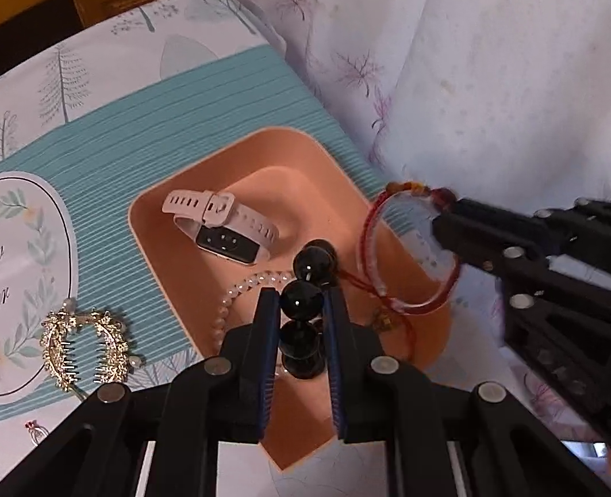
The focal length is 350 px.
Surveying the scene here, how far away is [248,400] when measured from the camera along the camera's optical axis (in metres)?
0.072

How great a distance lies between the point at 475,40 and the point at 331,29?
0.807ft

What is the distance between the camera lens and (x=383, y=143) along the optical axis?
41.6cm

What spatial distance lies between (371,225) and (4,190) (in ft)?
1.042

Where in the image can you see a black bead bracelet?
(303,299)

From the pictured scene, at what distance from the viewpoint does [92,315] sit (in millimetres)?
206

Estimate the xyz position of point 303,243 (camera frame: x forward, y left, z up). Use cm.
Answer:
(24.7, 0.2, 0.4)

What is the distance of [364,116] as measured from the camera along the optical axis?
1.851 ft

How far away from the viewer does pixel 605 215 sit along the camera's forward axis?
0.122 metres

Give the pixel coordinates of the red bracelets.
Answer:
(371, 243)

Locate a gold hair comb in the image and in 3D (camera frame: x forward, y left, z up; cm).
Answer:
[83, 345], at (20.7, 15.5, -7.3)

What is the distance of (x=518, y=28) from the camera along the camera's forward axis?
0.189m

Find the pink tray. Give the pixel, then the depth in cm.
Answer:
(150, 206), 20.9 cm

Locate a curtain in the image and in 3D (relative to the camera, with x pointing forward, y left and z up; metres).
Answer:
(512,11), at (0.183, -0.155, 0.167)

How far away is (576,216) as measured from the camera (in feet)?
0.420

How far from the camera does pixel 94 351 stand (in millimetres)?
207

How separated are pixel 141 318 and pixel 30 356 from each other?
0.338ft

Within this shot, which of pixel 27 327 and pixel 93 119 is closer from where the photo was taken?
pixel 27 327

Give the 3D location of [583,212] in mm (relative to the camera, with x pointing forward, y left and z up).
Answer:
(133, -135, 12)

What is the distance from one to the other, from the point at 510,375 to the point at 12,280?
396 millimetres

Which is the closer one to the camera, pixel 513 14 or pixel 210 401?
pixel 210 401

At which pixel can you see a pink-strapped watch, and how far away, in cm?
[221, 221], 18.5 cm

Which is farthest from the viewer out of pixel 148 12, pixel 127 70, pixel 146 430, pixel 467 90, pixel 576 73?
pixel 148 12
